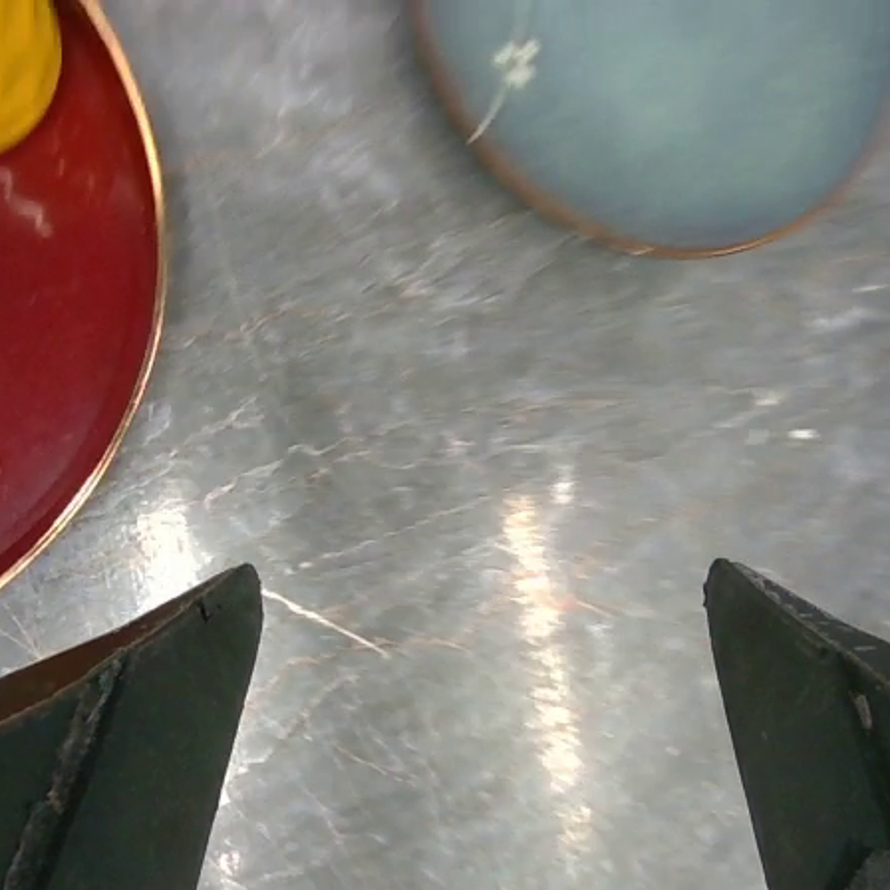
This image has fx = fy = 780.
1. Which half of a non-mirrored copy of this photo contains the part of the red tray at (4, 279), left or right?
left
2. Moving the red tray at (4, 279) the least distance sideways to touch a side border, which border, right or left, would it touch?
left
